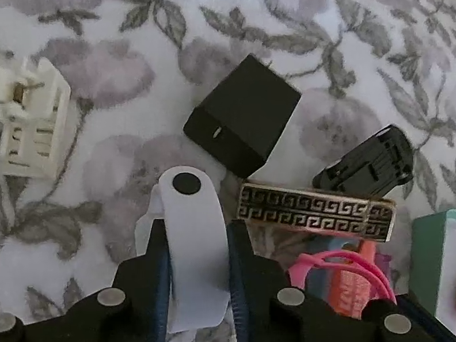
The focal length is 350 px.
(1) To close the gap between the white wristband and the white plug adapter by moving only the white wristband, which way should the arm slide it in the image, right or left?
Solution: left
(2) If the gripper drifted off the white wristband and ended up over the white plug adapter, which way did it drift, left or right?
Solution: left
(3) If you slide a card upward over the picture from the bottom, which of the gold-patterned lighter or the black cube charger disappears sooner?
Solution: the gold-patterned lighter
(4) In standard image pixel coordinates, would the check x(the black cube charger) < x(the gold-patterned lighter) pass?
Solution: yes
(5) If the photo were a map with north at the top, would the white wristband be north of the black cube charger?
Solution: no
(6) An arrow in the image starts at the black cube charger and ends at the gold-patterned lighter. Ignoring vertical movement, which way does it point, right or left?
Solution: right
